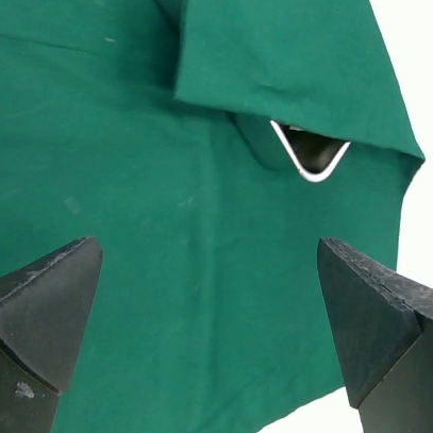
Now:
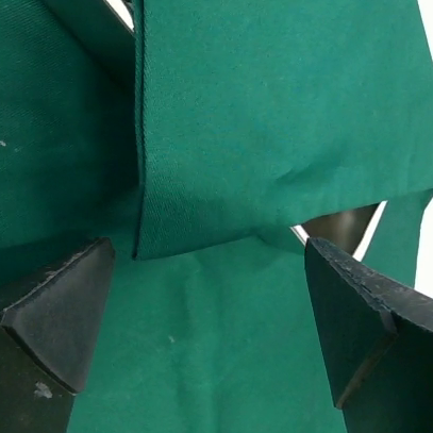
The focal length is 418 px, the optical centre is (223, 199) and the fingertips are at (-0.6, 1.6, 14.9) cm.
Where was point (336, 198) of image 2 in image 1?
[304, 117]
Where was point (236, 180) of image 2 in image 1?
[233, 72]
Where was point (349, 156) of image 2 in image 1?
[316, 95]
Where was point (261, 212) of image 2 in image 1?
[248, 98]
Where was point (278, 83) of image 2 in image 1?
[265, 31]
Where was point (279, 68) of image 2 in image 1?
[266, 23]
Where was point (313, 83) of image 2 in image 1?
[290, 40]
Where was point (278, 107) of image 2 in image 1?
[265, 44]
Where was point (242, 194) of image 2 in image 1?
[236, 80]
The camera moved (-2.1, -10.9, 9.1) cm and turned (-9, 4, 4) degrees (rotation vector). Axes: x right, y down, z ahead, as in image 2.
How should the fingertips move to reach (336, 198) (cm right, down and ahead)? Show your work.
Match in image 1: (304, 117)
Lens distortion: small
Corrected for the turn = (304, 117) rotated by (9, -4, -4) degrees = (269, 43)
Shift in y = 43 - 198 = -155 px
Pixels from centre = 43 - 199 = -156 px
Depth = (focal length * move down - pixels from centre * move ahead) / shift = (418 * (-10.9) - (-156) * 9.1) / (-155) = (-4556.2 - (-1419.6)) / (-155) = -3136.6 / (-155) = 20.2 cm
Right of the camera = (x - centre x) * depth / focal length = (336 - 223) * 20.2 / 418 = 5.5 cm
Down from the camera = (y - centre y) * depth / focal length = (198 - 199) * 20.2 / 418 = 0.0 cm
Offset = (right, down, depth) - fingertips = (5.5, 0.0, 20.2) - (-0.6, 1.6, 14.9) = (6.1, -1.6, 5.3) cm
Between the fingers? no
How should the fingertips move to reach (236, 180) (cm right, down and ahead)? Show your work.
Match in image 1: (233, 72)
Lens distortion: small
Corrected for the turn = (233, 72) rotated by (9, -4, -4) degrees = (192, -4)
Shift in y = -4 - 180 = -184 px
Pixels from centre = -4 - 199 = -203 px
Depth = (focal length * move down - pixels from centre * move ahead) / shift = (418 * (-10.9) - (-203) * 9.1) / (-184) = (-4556.2 - (-1847.3)) / (-184) = -2708.9 / (-184) = 14.7 cm
Right of the camera = (x - centre x) * depth / focal length = (236 - 223) * 14.7 / 418 = 0.5 cm
Down from the camera = (y - centre y) * depth / focal length = (180 - 199) * 14.7 / 418 = -0.7 cm
Offset = (right, down, depth) - fingertips = (0.5, -0.7, 14.7) - (-0.6, 1.6, 14.9) = (1.1, -2.3, -0.2) cm
Between the fingers? no
